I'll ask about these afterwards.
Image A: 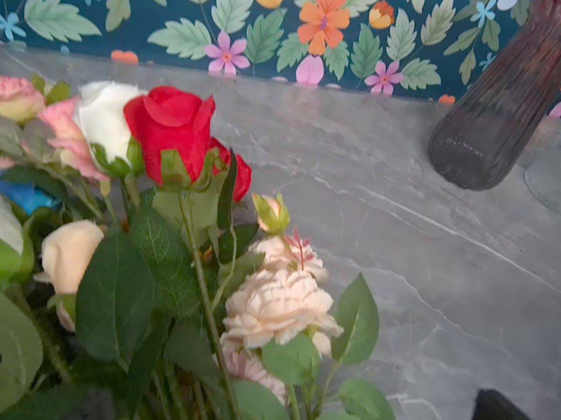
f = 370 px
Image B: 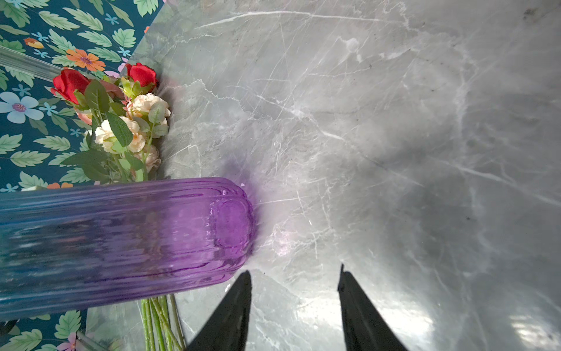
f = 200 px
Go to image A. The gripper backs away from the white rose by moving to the right.
